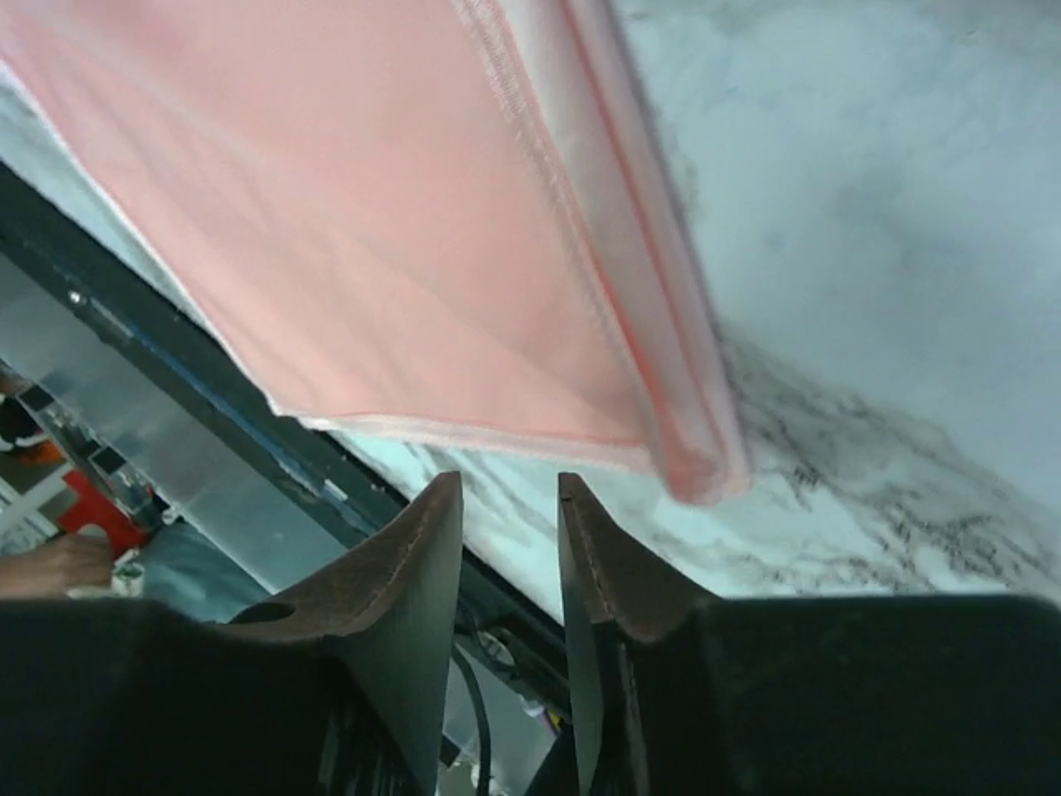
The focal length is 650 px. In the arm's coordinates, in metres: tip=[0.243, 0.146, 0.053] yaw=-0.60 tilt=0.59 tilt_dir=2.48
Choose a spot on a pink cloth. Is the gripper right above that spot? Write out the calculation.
Pink cloth: pixel (403, 199)
Where the gripper would land: (591, 387)
Error right in the picture ~ -0.056 m
Error up in the picture ~ 0.036 m
Picture right, in the arm's axes = (cos(yaw), sin(yaw)) = (cos(-0.60), sin(-0.60)) = (0.825, -0.565)
Picture up, in the arm's axes = (-sin(yaw), cos(yaw)) = (0.565, 0.825)
Move = error right * picture right + error up * picture up = -0.056 * (0.825, -0.565) + 0.036 * (0.565, 0.825) = (-0.026, 0.061) m
Target = tip + move = (0.243, 0.146) + (-0.026, 0.061) = (0.217, 0.207) m
Distance to move = sqrt((-0.026)**2 + 0.061**2) = 0.066 m
Lined up (within 0.02 m)? 0.066 >= 0.02, so no
